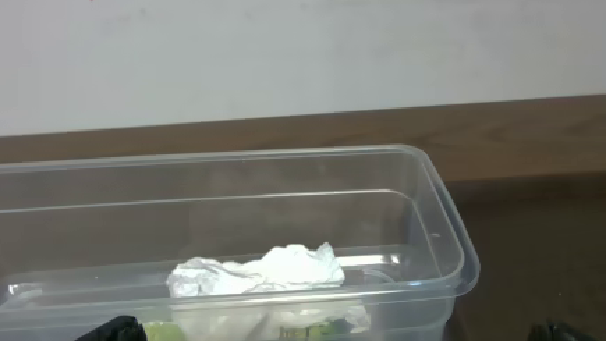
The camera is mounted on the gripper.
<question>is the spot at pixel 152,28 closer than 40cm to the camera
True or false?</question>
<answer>False.</answer>
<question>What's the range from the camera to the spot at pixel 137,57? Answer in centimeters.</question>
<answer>About 58.4cm.</answer>
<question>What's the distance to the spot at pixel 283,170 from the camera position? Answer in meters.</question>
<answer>About 0.322m.</answer>
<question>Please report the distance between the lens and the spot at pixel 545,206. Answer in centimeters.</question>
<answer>About 40.2cm.</answer>
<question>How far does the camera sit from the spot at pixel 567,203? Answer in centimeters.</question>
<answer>About 40.3cm.</answer>
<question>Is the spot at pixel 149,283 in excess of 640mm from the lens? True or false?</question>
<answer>False.</answer>
